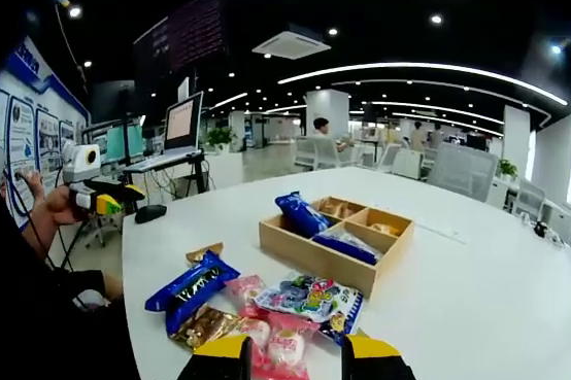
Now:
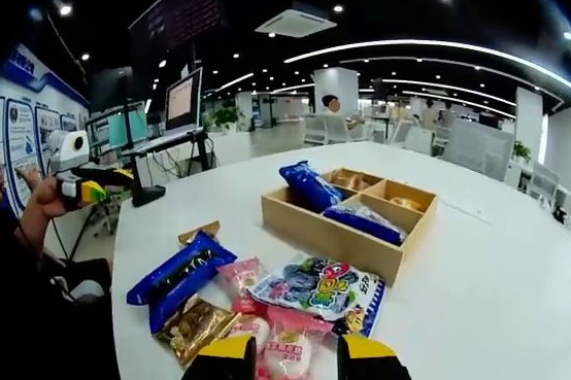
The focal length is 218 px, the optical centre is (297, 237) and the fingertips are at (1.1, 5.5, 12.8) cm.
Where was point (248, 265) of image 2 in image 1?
[251, 280]
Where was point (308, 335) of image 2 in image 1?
[301, 332]
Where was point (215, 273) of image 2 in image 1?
[223, 286]
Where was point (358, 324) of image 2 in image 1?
[339, 325]
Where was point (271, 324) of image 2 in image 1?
[271, 325]
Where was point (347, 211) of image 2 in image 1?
[332, 237]
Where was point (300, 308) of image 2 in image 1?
[294, 313]
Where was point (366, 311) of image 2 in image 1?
[346, 316]
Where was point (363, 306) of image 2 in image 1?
[344, 312]
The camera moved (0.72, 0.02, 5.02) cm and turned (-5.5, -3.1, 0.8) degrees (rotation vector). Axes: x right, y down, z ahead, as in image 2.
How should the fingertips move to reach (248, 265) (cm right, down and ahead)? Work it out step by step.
Same point in image 1: (251, 280)
Lens distortion: small
Without the rotation = (251, 280) rotated by (5.5, 3.1, -0.8) degrees = (264, 259)
Parallax in x = 264 - 248 = 16 px
Pixels from centre = 264 - 297 = -33 px
Depth = (focal length * move right - pixels from centre * move ahead) / parallax = (218 * 0.72 - (-33) * 5.02) / 16 = (156.96 - (-165.66)) / 16 = 322.62 / 16 = 20.2 cm
Right of the camera = (x - centre x) * depth / focal length = (248 - 297) * 20.2 / 218 = -4.5 cm
Down from the camera = (y - centre y) * depth / focal length = (265 - 237) * 20.2 / 218 = 2.6 cm
From the fingertips = (right, down, depth) - fingertips = (-4.5, 2.6, 20.2) - (1.1, 5.5, 12.8) = (-5.6, -2.9, 7.4) cm
Would the fingertips close on that exact spot? no
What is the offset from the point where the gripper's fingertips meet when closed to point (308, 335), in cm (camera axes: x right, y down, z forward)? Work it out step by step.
Same point in image 1: (301, 332)
Lens distortion: small
Without the rotation = (301, 332) rotated by (5.5, 3.1, -0.8) degrees = (314, 308)
Parallax in y = 308 - 335 = -27 px
Pixels from centre = 308 - 237 = 71 px
Depth = (focal length * move down - pixels from centre * move ahead) / parallax = (218 * 0.02 - 71 * 5.02) / (-27) = (4.36 - 356.42) / (-27) = -352.06 / (-27) = 13.0 cm
Right of the camera ≈ 0.7 cm
Down from the camera ≈ 6.3 cm
From the fingertips = (right, down, depth) - fingertips = (0.7, 6.3, 13.0) - (1.1, 5.5, 12.8) = (-0.4, 0.8, 0.2) cm
Would the fingertips close on that exact spot? yes
